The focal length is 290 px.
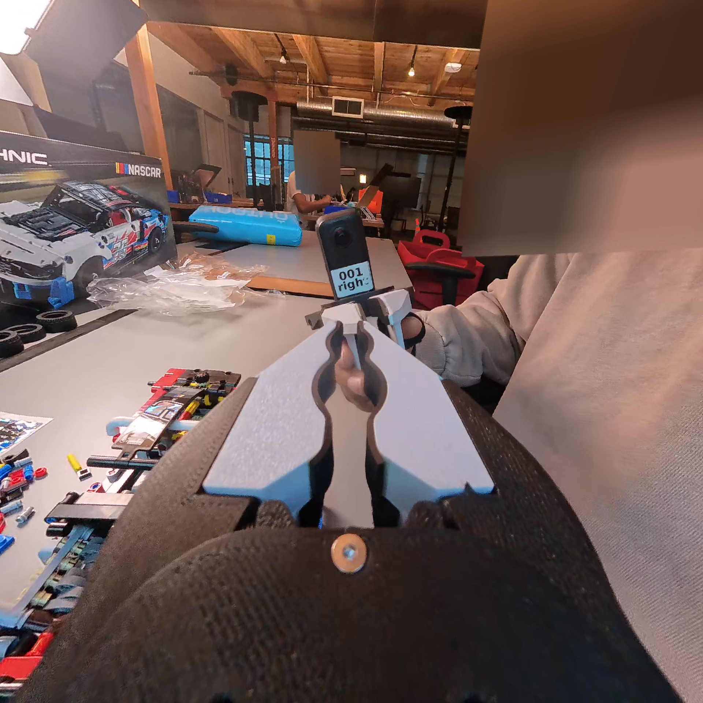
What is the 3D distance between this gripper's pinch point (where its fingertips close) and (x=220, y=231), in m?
1.100

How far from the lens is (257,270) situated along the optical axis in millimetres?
677

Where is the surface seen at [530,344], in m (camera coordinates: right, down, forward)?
(0.181, -0.007, 0.297)

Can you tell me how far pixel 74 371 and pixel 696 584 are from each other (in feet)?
1.850

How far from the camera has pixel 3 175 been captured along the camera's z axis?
0.395m

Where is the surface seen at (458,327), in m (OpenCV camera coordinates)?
(0.138, -0.030, 0.380)

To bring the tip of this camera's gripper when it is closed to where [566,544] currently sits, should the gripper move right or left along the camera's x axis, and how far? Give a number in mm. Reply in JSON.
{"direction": "right", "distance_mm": 40}

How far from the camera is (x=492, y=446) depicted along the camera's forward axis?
74mm

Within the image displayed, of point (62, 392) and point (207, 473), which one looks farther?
point (62, 392)

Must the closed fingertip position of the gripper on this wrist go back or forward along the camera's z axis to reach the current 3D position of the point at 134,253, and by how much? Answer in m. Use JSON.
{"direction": "forward", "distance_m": 0.432}

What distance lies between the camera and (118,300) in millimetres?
491

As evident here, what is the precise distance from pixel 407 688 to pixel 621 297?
271mm

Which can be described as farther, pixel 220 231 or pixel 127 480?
pixel 220 231

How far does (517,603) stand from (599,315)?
25.3 cm

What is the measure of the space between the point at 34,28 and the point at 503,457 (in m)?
0.776

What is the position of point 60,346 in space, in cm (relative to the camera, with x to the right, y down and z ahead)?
(-41.1, -0.7, 41.7)

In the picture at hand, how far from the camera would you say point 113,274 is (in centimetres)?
55.7

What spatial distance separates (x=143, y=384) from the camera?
359 mm

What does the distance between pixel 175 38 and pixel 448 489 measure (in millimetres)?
7201

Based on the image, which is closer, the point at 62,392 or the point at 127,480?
the point at 127,480

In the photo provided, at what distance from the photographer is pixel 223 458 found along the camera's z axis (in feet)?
0.230

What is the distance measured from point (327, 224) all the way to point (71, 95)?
5475mm

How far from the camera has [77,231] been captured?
48.7cm

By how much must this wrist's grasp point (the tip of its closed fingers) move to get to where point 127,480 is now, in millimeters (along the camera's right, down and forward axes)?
(-177, 117, 81)

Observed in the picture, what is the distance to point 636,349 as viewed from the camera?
193mm

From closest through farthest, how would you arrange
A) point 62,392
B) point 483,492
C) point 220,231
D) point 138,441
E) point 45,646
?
1. point 483,492
2. point 45,646
3. point 138,441
4. point 62,392
5. point 220,231

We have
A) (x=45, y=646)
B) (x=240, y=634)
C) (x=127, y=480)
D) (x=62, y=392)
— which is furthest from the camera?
(x=62, y=392)
